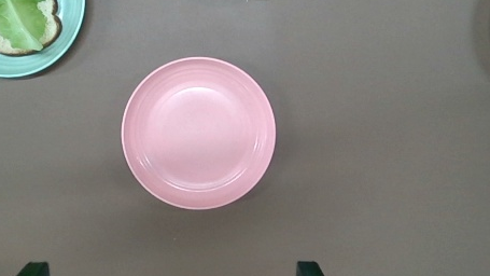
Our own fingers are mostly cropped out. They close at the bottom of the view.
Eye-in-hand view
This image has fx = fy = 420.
Sideways distance, fingertips to the pink plate at pixel (198, 133)? In inches, please. Answer in a sentence. -> The side-to-side move that centers the gripper on the pink plate at pixel (198, 133) is 0.3 inches to the right.
Suppose you drive the end effector forward by 7 inches. Would you still come up short of the pink plate at pixel (198, 133)? -> Yes.
